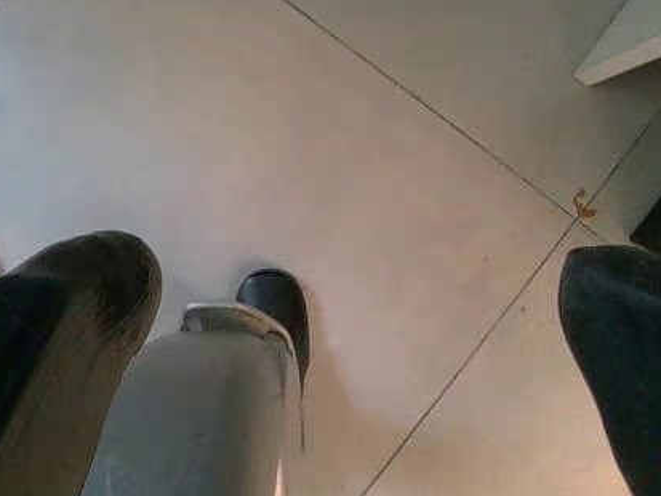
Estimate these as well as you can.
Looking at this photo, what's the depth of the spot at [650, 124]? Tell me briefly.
About 60.4 cm.

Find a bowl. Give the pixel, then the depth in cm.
This image doesn't seem to have a bowl in it.

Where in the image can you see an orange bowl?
I don't see the orange bowl anywhere in the frame.

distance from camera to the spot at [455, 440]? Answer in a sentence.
The depth is 61.5 cm.

